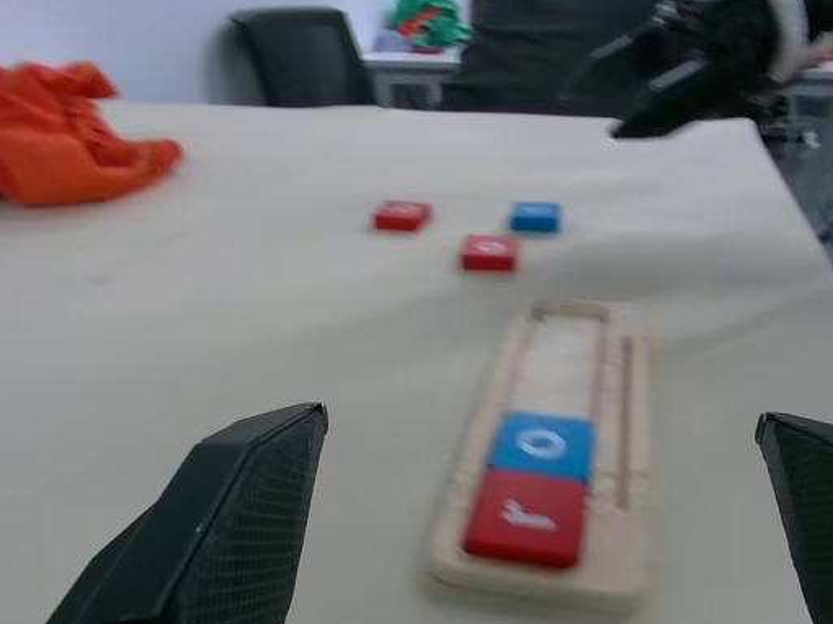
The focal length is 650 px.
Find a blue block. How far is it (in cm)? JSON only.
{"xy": [533, 218], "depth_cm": 37.0}
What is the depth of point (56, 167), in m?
0.395
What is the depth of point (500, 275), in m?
0.328
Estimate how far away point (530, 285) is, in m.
0.314
